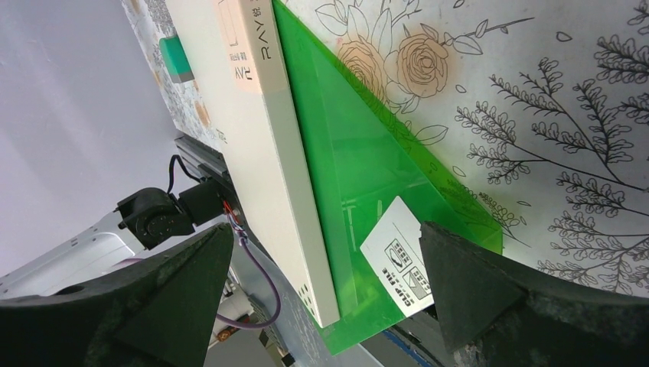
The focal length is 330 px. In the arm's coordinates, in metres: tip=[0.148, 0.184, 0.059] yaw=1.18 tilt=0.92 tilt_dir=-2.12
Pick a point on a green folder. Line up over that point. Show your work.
Green folder: at (373, 166)
Where the gripper would land: (395, 186)
Error right in the picture ≈ -0.019 m
Error up in the picture ≈ 0.000 m
Picture right, in the arm's axes = (cos(yaw), sin(yaw)) = (cos(1.18), sin(1.18)) = (0.381, 0.925)
Picture up, in the arm's axes = (-sin(yaw), cos(yaw)) = (-0.925, 0.381)
Move = error right * picture right + error up * picture up = -0.019 * (0.381, 0.925) + 0.000 * (-0.925, 0.381) = (-0.007, -0.018) m
Goal = tip + move = (0.148, 0.184) + (-0.007, -0.018) = (0.141, 0.166) m
Distance to move = sqrt((-0.007)^2 + (-0.018)^2) = 0.019 m
Lined up before moving (within 0.02 m)? 0.019 < 0.02, so yes
